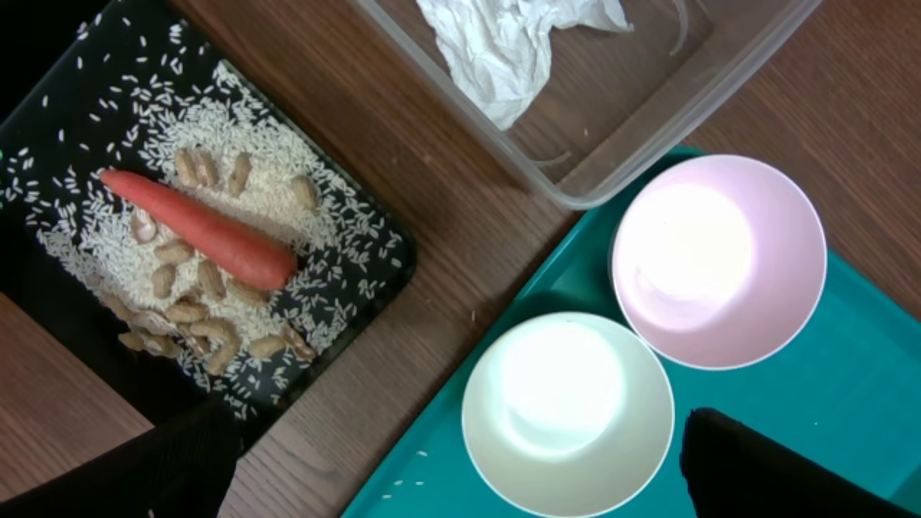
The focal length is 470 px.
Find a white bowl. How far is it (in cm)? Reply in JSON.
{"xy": [567, 415], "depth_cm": 29.9}
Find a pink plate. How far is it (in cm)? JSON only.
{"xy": [721, 253], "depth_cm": 29.3}
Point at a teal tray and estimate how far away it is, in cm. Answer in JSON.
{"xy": [829, 396], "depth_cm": 30.7}
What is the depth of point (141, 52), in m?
0.291
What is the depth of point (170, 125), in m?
0.293
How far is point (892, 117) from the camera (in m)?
0.300
